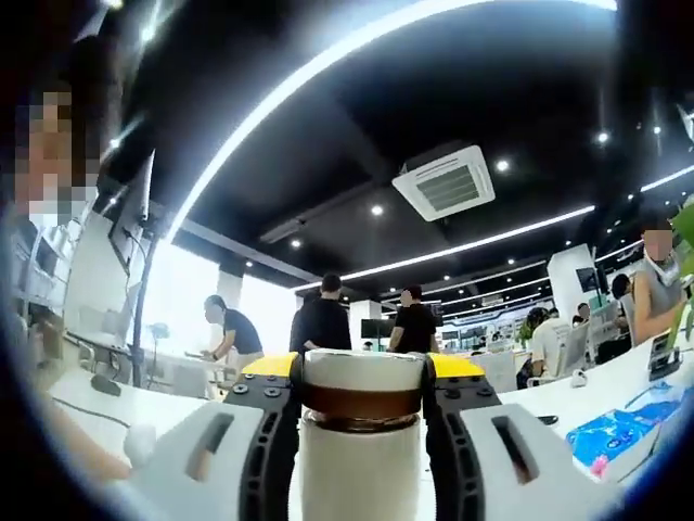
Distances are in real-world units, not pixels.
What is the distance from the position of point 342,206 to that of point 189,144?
217.4 centimetres

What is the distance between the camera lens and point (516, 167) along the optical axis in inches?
87.06

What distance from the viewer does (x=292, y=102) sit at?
5.557 feet

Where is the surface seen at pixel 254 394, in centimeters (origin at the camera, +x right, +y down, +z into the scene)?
(-3.9, 5.3, 6.7)

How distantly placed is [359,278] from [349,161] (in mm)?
3228

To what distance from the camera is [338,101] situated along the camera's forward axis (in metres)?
1.718

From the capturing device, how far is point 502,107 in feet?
5.142

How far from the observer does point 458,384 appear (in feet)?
0.238

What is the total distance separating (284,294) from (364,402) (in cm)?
553.4

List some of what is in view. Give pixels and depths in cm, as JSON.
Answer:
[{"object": "cup lid", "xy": [361, 380], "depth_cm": 8.2}]

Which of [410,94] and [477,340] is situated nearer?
[410,94]

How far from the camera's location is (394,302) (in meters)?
5.992

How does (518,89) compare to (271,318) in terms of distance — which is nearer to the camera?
(518,89)

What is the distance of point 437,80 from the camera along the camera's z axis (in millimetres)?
1471

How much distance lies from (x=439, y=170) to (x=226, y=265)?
14.034 feet

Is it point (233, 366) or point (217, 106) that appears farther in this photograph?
point (233, 366)

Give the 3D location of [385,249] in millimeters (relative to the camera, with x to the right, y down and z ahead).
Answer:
(480, -74, 4074)

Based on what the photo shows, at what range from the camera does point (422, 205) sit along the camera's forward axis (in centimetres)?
260.6
